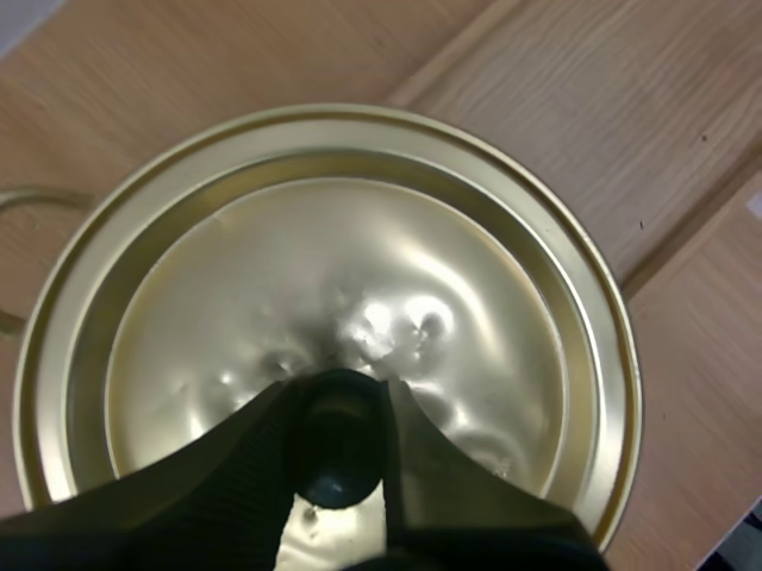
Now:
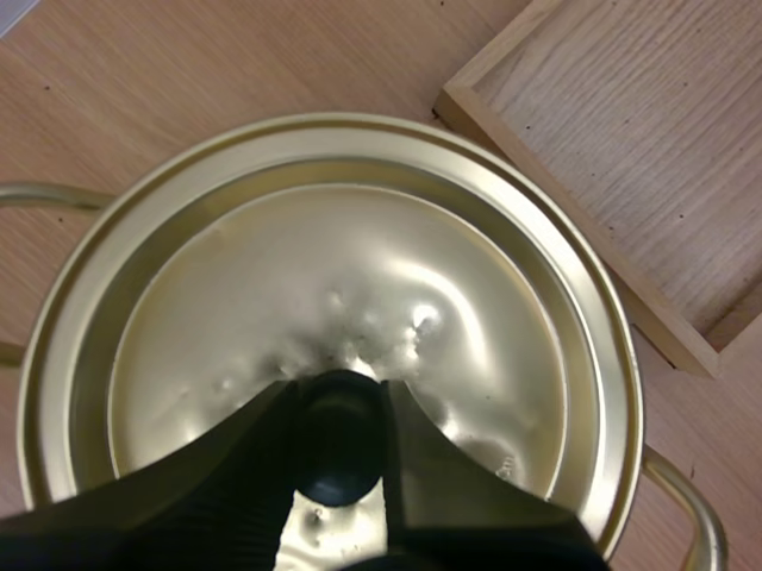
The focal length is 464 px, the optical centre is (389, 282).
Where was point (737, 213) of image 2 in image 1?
[616, 219]
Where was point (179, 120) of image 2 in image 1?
[156, 137]
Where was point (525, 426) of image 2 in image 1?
moved
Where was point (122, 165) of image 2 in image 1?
[106, 174]
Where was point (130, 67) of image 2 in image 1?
[115, 92]
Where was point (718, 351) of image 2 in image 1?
hidden
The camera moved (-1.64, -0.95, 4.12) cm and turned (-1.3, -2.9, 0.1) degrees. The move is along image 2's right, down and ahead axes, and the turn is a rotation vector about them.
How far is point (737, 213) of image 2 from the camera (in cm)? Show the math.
In image 1: (616, 219)
Lens distortion: small
Without the rotation = (616, 219) rotated by (1.3, 2.9, -0.1) degrees = (647, 206)
Shift in x = 647 - 737 = -90 px
Pixels from centre = 647 - 389 = 258 px
Depth = (focal length * move right - pixels from centre * move ahead) / shift = (464 * (-1.64) - 258 * 4.12) / (-90) = (-760.96 - 1062.96) / (-90) = -1823.92 / (-90) = 20.3 cm
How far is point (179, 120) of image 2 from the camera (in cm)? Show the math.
In image 1: (156, 137)
Lens distortion: small
Without the rotation = (156, 137) rotated by (1.3, 2.9, -0.1) degrees = (183, 129)
Shift in y = 129 - 120 = 9 px, too small to triangulate
Depth by eye ~ 19.8 cm
